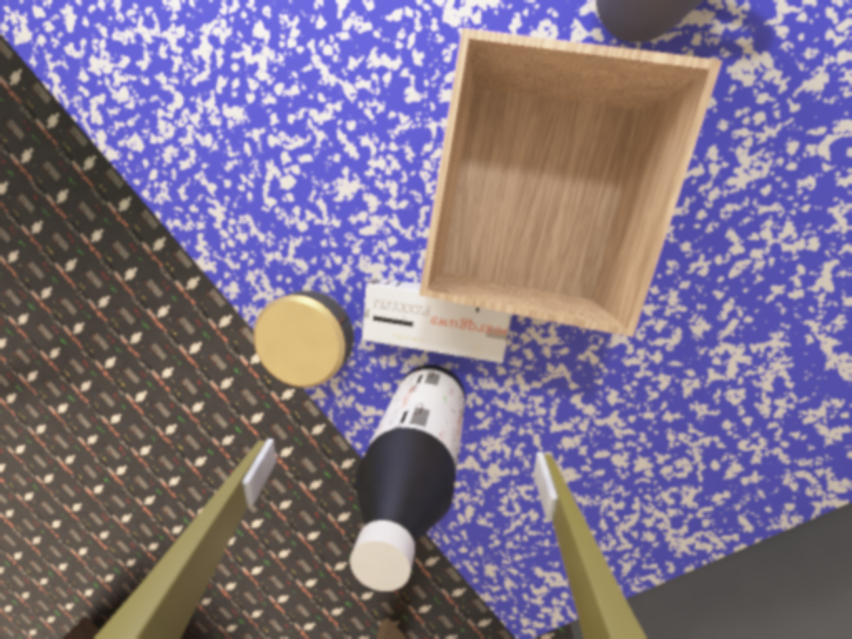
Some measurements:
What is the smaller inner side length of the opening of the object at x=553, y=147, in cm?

12.8

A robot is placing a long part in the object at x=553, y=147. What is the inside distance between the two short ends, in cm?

14.4

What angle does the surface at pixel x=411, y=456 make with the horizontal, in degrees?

64

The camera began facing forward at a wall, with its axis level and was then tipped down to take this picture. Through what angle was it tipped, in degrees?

73

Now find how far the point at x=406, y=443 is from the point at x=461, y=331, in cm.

11.4

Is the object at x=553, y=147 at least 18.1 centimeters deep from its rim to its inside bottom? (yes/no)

No

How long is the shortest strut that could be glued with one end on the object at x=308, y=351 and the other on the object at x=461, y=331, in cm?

1.7

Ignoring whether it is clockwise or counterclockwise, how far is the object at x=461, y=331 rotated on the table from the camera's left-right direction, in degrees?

7

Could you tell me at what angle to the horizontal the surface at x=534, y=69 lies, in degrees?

90

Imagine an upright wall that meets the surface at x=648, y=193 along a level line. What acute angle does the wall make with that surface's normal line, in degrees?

90

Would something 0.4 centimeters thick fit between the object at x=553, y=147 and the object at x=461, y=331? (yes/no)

Yes

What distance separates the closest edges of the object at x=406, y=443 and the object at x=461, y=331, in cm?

2.4

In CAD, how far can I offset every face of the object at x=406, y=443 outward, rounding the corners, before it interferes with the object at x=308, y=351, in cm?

5.4

